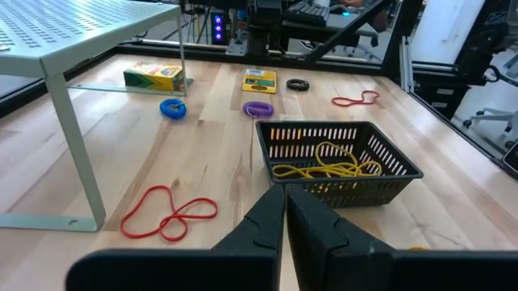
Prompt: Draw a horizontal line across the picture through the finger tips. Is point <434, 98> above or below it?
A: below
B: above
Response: B

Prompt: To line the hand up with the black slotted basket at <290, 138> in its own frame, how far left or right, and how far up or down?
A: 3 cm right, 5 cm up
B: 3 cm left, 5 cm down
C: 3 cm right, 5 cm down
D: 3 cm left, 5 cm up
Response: C

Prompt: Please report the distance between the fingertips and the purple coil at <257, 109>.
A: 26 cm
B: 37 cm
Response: B

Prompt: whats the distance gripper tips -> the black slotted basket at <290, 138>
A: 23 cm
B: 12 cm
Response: A

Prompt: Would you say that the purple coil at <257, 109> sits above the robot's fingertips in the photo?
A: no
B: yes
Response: B

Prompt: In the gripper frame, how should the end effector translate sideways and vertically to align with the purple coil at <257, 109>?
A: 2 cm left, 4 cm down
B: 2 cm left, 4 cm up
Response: A

